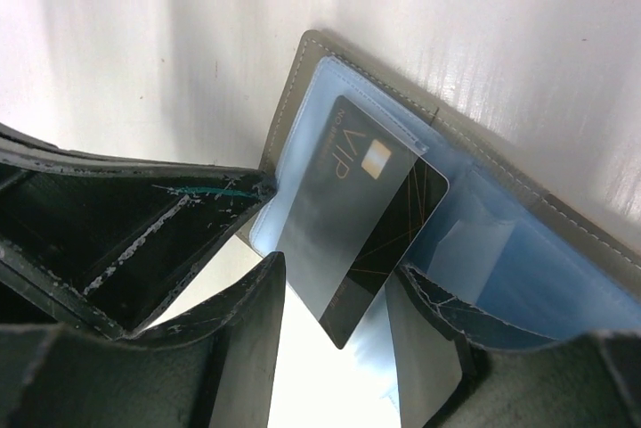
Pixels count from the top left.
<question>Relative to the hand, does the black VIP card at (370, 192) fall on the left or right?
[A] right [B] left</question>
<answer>A</answer>
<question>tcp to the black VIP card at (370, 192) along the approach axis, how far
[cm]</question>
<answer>1.3cm.</answer>
